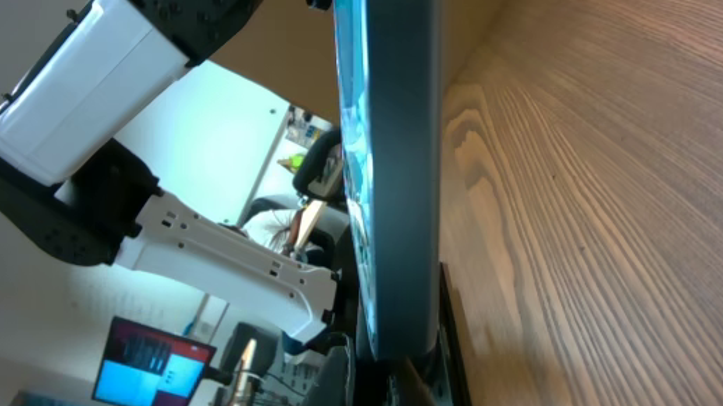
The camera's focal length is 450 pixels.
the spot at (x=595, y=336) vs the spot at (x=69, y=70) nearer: the spot at (x=69, y=70)
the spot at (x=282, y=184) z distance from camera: 116.7 inches
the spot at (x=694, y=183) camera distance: 12.4 inches
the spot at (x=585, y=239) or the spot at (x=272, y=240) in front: the spot at (x=585, y=239)
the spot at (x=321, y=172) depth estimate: 83.9 inches
